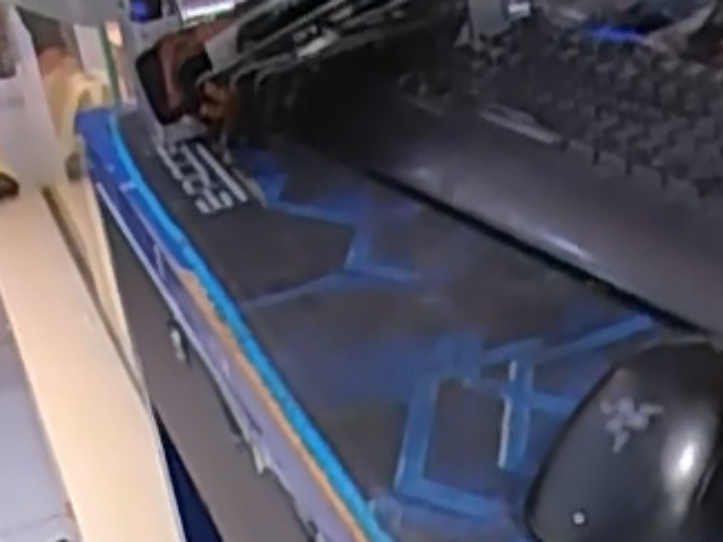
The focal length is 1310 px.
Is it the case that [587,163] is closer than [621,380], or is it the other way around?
[621,380]

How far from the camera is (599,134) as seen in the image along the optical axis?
2.286ft

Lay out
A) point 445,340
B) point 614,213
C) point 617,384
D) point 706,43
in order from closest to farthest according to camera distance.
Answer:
1. point 617,384
2. point 445,340
3. point 614,213
4. point 706,43

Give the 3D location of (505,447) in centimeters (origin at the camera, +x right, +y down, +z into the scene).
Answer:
(5.6, 6.9, 51.1)

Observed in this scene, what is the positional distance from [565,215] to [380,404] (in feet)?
0.567

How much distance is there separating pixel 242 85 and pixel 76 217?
1.431 metres

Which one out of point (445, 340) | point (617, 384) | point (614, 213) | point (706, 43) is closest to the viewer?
point (617, 384)

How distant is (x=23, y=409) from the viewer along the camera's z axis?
259.5 cm

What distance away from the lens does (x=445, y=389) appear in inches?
21.73

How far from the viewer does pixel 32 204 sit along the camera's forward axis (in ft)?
7.810

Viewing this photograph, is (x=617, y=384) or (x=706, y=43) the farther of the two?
(x=706, y=43)

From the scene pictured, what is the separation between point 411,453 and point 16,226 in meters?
1.858

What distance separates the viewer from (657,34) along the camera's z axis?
2.774 ft

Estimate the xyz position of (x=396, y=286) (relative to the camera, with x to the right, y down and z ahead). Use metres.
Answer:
(0.017, 0.008, 0.648)

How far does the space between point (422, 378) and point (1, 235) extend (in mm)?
1828

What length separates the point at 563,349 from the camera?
0.564 meters

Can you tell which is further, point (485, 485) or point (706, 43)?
point (706, 43)

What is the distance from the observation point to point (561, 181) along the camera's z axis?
689mm

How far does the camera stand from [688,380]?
46.7 centimetres

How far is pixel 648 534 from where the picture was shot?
17.17 inches

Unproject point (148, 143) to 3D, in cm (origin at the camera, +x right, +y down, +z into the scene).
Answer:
(-14.1, -8.4, 87.4)

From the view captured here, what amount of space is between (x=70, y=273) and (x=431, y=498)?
1.720 meters

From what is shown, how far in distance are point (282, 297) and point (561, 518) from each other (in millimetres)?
255
